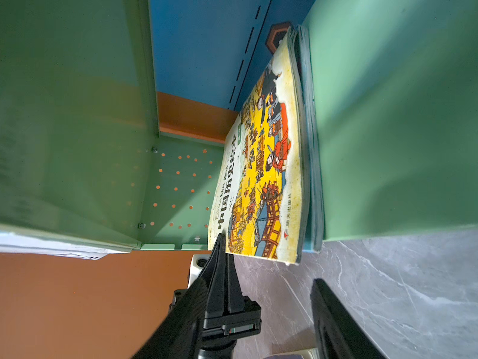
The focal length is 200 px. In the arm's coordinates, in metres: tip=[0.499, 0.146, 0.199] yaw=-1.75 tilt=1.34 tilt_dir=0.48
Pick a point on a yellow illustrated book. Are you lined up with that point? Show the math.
Yellow illustrated book: at (266, 173)
Spot straight below the gripper: (474, 278)
Offset right in the image: about -0.062 m
Offset up in the image: about 0.086 m
Image right, in the arm's axes = (cos(yaw), sin(yaw)) = (cos(-1.75), sin(-1.75)) = (-0.178, -0.984)
Image up, in the arm's axes = (-sin(yaw), cos(yaw)) = (0.984, -0.178)
Move = offset right * image right + offset up * image up = -0.062 * (-0.178, -0.984) + 0.086 * (0.984, -0.178) = (0.096, 0.046) m
Target = tip + move = (0.499, 0.146) + (0.096, 0.046) = (0.595, 0.192) m
Distance to move = sqrt(0.096^2 + 0.046^2) = 0.106 m
Lined up (within 0.02 m)? 0.106 >= 0.02, so no
